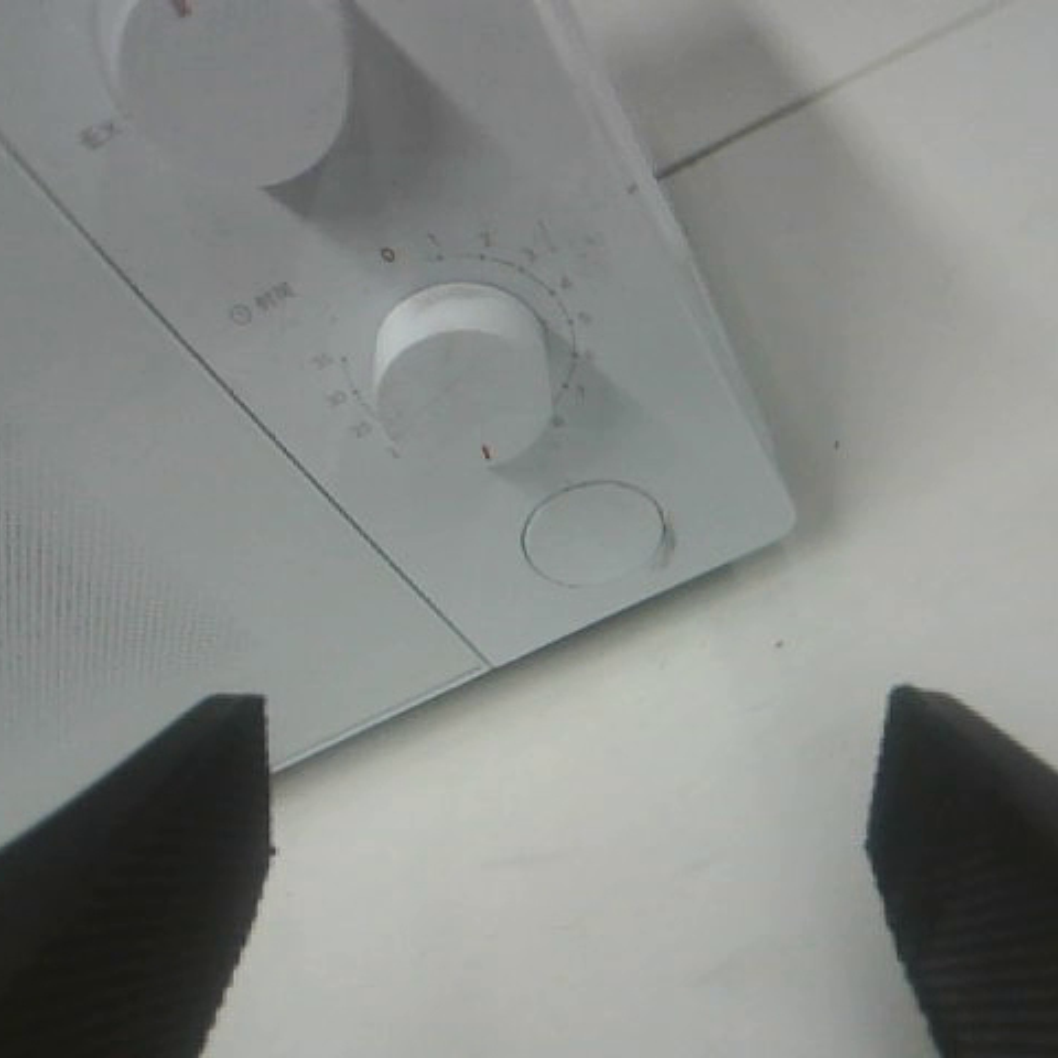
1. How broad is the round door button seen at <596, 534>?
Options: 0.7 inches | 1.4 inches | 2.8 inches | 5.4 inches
1.4 inches
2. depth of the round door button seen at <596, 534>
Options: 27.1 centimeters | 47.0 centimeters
27.1 centimeters
